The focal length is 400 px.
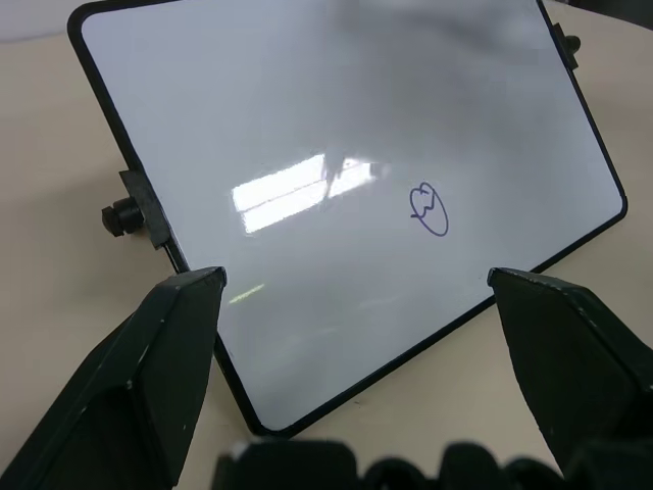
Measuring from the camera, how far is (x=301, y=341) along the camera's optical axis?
6.91 inches

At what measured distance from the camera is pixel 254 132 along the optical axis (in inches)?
7.18

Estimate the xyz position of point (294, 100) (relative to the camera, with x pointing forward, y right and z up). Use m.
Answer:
(0.192, -0.016, 0.070)

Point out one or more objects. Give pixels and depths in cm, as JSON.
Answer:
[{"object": "squiggle", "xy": [431, 209], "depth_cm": 21.1}]

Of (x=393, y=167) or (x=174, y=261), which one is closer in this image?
(x=174, y=261)

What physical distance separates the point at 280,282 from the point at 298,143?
0.066 meters

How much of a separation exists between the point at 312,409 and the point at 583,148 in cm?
24.0

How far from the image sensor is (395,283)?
0.196 m

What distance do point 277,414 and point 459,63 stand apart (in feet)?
0.703

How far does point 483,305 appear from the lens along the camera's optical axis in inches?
8.36

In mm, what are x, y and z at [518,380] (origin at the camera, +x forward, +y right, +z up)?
(91, 44, -30)

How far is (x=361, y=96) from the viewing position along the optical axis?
20.6 cm

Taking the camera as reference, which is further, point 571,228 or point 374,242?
point 571,228

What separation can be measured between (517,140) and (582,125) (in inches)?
2.49

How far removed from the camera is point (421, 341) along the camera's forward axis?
0.195 meters

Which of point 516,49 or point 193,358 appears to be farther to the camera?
point 516,49

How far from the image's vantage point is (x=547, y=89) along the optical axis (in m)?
0.258

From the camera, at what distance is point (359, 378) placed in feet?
0.596
